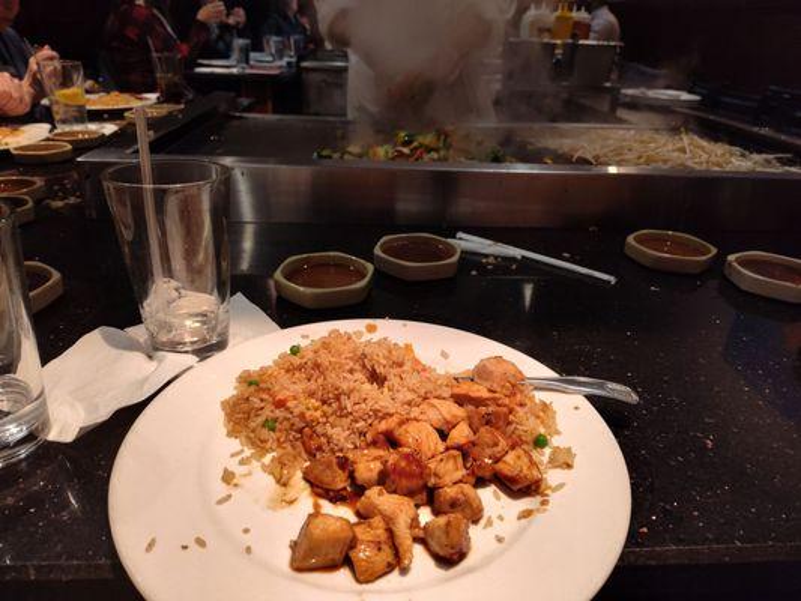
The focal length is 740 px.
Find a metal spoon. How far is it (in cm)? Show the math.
Pixel: (582, 386)
Opposite edges: (459, 377), (639, 397)
Size in pixels = √((639 − 459)² + (397 − 377)²) = 181 px
Physical size ≈ 11.7 cm
Distance = focal length × physical size / size in pixels = 740 × 11.7 / 181 = 47.8 cm
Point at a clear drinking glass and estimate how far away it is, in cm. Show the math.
Pixel: (176, 250)
Opposite edges: (158, 161), (196, 353)
Size in pixels = √((196 − 158)² + (353 − 161)²) = 196 px
Physical size ≈ 13.6 cm
Distance = focal length × physical size / size in pixels = 740 × 13.6 / 196 = 51.3 cm
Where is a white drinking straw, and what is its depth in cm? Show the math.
Pixel: (148, 191)
Opposite edges: (139, 107), (158, 281)
Size in pixels = √((158 − 139)² + (281 − 107)²) = 175 px
Physical size ≈ 11.3 cm
Distance = focal length × physical size / size in pixels = 740 × 11.3 / 175 = 47.8 cm
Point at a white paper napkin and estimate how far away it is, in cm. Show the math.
Pixel: (125, 370)
Opposite edges: (50, 403), (263, 313)
Size in pixels = √((263 − 50)² + (403 − 313)²) = 231 px
Physical size ≈ 15.1 cm
Distance = focal length × physical size / size in pixels = 740 × 15.1 / 231 = 48.4 cm
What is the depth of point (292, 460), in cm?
42.2
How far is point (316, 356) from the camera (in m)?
0.48
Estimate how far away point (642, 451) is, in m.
0.46
